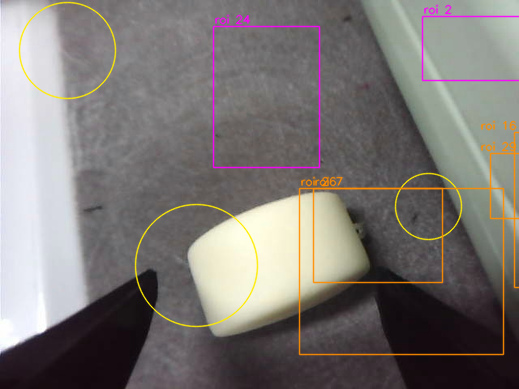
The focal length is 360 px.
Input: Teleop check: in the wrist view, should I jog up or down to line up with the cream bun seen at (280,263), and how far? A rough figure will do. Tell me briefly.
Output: I'd say 0.01 m up.
